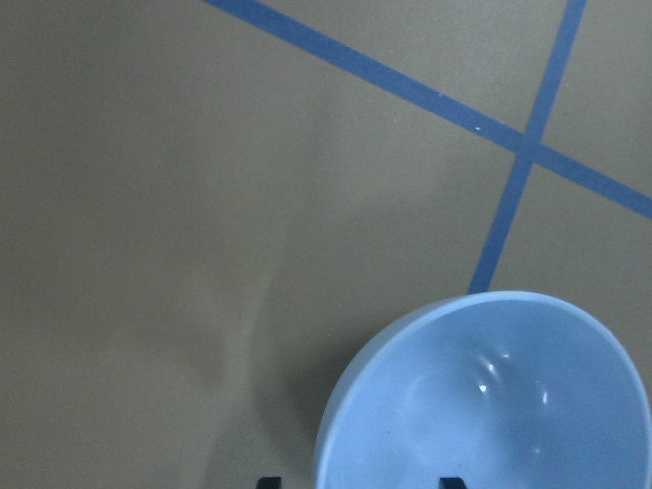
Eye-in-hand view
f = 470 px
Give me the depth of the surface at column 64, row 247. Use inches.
~7.3 inches
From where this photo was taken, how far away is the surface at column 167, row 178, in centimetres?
~19.4 centimetres
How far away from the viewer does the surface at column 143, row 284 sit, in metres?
~0.193 metres
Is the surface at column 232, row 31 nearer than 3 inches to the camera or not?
no
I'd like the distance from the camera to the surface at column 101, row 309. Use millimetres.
~189 millimetres
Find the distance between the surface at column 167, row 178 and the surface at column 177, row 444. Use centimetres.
~11.1 centimetres
